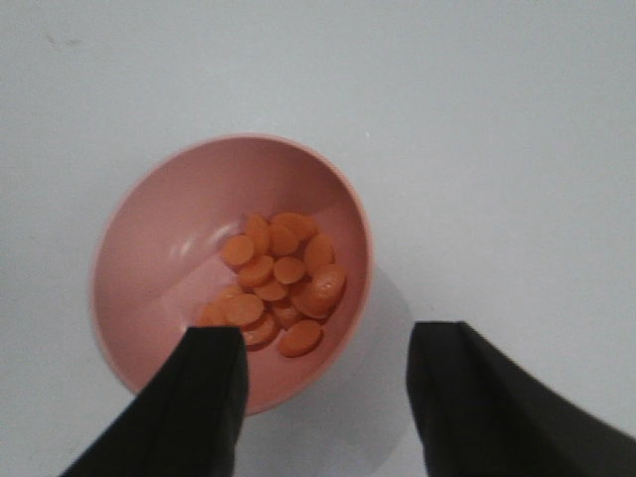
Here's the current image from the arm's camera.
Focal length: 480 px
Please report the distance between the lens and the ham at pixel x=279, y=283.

10.8 inches

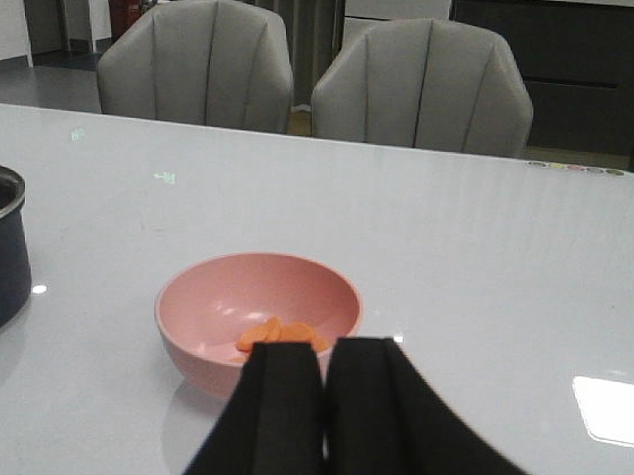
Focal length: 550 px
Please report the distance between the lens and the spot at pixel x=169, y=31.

52.9 inches

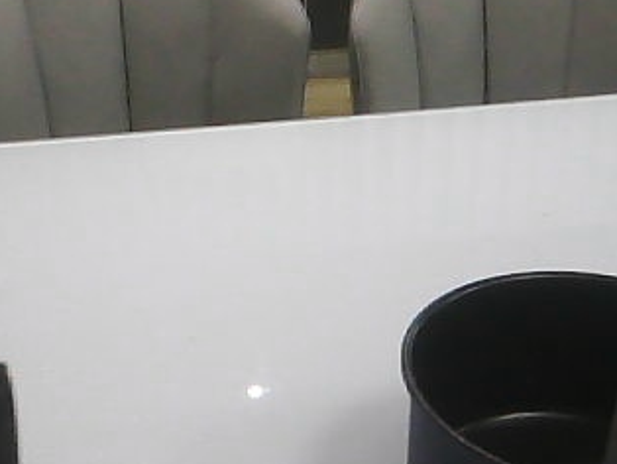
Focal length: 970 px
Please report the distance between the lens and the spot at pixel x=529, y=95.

57.1 inches

